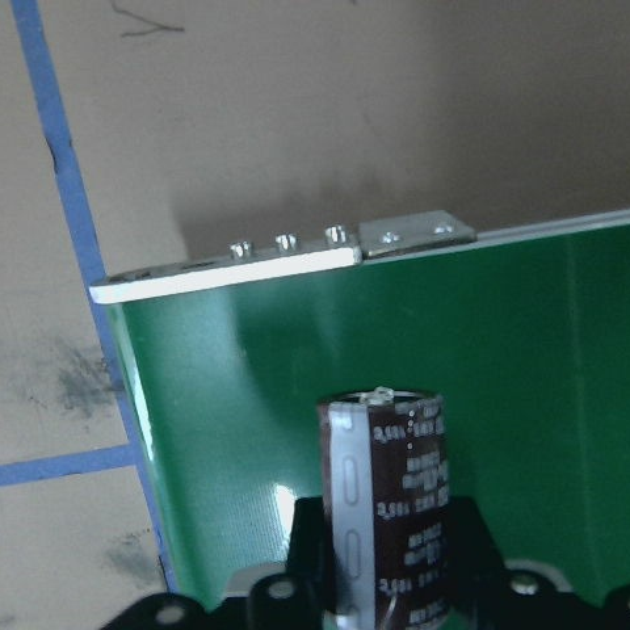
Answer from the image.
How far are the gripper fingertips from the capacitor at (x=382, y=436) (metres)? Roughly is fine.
0.04 metres
